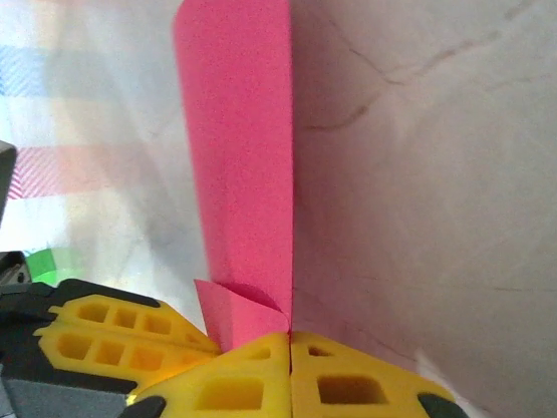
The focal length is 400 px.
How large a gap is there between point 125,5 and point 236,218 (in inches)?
5.38

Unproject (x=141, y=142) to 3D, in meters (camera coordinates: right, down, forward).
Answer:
(-0.073, -0.035, 0.209)

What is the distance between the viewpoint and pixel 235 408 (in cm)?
7.4

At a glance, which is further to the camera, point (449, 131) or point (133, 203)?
point (133, 203)

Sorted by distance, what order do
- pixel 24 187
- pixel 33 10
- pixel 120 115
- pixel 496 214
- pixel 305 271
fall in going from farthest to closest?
pixel 24 187, pixel 33 10, pixel 120 115, pixel 305 271, pixel 496 214

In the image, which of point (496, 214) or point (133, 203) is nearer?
point (496, 214)

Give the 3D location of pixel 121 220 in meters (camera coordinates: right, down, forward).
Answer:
(-0.099, 0.007, 0.251)

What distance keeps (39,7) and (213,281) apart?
329 mm

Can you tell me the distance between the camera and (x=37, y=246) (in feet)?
1.821

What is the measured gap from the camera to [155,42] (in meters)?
0.179

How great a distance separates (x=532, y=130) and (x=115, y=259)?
264mm

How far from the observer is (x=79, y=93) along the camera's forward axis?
0.285 m

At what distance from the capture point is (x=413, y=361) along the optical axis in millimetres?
96

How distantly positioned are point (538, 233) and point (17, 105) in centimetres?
61.0

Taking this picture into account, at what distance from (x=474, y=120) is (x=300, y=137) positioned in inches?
1.98

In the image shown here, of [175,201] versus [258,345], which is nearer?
[258,345]

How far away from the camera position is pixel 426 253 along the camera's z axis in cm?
8.9

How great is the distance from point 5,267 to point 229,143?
0.381 ft

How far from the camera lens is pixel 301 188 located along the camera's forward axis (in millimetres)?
118

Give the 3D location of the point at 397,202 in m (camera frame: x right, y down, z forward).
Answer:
(0.028, -0.001, 0.093)

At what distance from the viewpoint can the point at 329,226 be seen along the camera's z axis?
111 millimetres

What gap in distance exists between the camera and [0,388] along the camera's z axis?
119 millimetres

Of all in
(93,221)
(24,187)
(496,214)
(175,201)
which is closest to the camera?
(496,214)
